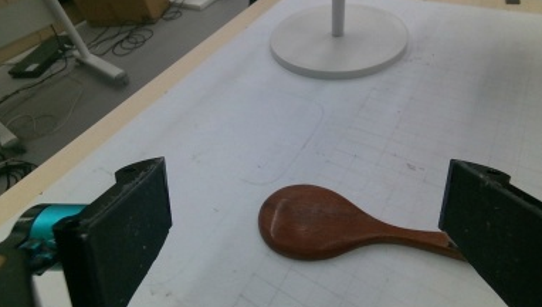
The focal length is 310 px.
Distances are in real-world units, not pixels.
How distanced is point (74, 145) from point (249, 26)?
34.2cm

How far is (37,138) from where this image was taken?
1441 millimetres

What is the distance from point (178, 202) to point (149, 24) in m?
2.126

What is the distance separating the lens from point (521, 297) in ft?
0.217

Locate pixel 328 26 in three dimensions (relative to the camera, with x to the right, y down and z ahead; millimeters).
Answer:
(92, -204, 493)

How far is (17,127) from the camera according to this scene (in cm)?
151.1

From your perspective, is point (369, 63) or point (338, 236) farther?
point (369, 63)

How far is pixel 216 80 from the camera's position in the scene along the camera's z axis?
1.484 ft

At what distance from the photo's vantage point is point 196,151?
1.182 feet

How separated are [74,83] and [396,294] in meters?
1.974

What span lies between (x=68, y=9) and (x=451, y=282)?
270.3 centimetres

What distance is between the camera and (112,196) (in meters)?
0.069

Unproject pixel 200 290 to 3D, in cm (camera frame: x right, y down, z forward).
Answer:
(-5.8, 11.3, 25.3)

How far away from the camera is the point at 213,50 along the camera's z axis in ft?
1.709

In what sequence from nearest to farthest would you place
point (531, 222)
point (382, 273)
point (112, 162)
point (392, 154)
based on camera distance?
point (531, 222) → point (382, 273) → point (392, 154) → point (112, 162)

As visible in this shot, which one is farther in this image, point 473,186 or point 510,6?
point 510,6

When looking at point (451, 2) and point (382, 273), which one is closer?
point (382, 273)

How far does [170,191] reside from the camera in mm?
326

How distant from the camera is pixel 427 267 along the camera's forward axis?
0.242 m

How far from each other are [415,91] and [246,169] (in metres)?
0.233

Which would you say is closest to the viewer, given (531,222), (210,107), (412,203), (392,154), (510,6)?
(531,222)

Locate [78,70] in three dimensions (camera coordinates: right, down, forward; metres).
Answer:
(-1.124, -0.485, 1.802)

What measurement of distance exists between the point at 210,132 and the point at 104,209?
31.8cm
